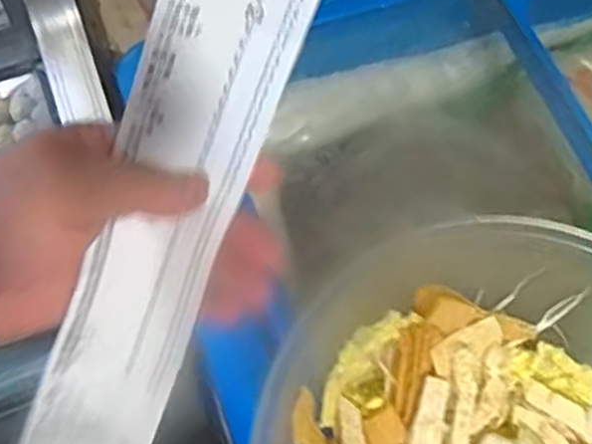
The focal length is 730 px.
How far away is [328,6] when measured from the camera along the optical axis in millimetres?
625

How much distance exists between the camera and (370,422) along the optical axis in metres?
0.47

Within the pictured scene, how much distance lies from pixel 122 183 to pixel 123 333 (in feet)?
0.26

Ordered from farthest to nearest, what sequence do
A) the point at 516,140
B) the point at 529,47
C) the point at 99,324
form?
the point at 516,140, the point at 529,47, the point at 99,324

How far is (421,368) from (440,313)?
0.04m

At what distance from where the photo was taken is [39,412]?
1.042ft

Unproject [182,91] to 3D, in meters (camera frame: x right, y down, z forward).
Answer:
(-0.043, -0.050, 0.272)

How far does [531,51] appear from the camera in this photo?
667 millimetres

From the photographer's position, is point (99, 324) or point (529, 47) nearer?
point (99, 324)

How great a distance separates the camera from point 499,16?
2.224 ft

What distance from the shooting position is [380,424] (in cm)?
47.2

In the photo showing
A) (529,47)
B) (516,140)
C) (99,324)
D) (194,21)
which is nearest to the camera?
(194,21)

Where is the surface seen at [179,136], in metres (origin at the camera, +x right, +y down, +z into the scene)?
(-0.046, -0.034, 0.282)

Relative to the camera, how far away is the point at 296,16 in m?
0.26

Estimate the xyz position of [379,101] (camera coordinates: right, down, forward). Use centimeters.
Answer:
(7.8, -11.5, 68.5)

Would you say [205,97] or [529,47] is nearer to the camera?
[205,97]

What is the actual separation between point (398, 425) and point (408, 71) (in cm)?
34.0

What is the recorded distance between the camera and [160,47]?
0.26m

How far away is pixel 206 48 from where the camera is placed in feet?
0.86

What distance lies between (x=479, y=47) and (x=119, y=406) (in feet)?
1.87

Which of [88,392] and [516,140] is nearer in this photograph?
[88,392]

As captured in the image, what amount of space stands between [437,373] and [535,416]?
0.242 ft

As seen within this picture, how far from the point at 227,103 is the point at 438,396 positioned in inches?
10.65
